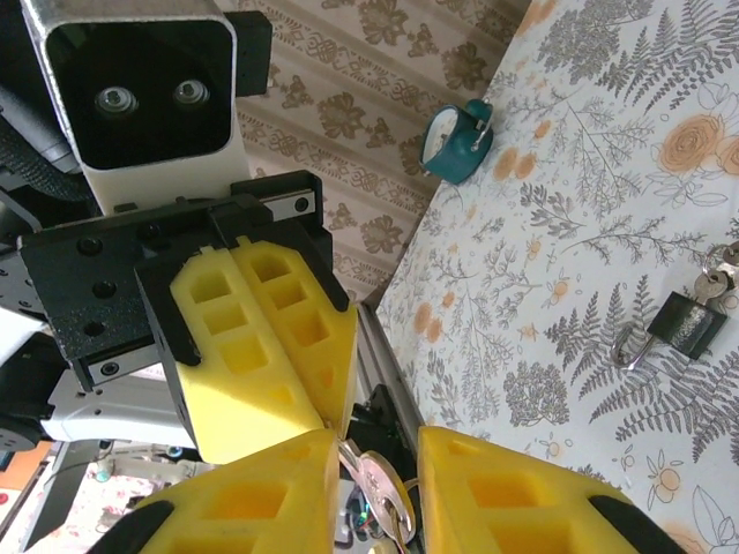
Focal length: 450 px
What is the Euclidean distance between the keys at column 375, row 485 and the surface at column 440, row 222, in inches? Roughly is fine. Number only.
13
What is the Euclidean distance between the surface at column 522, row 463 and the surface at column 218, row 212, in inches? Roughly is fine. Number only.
4
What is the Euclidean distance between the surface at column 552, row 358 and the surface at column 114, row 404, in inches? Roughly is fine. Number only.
15
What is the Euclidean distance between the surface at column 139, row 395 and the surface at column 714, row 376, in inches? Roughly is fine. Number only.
18
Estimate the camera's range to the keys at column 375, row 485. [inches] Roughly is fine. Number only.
15
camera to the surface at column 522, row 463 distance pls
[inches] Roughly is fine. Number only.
3
